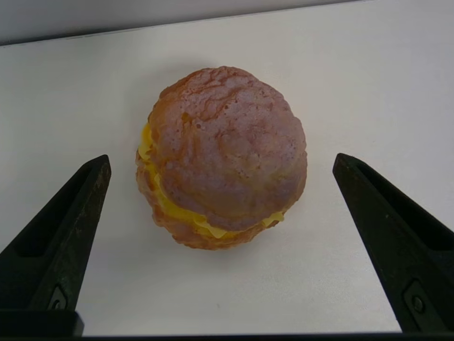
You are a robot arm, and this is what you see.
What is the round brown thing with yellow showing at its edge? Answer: It looks like a cream puff or filled bun with a yellow filling.
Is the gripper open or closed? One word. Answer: Open
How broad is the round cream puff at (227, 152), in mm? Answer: Approx. 71 mm
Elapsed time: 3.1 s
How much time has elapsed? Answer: 3.1 seconds
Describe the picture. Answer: A round brown pastry with yellow filling sits on a plain white surface between two black gripper fingers.
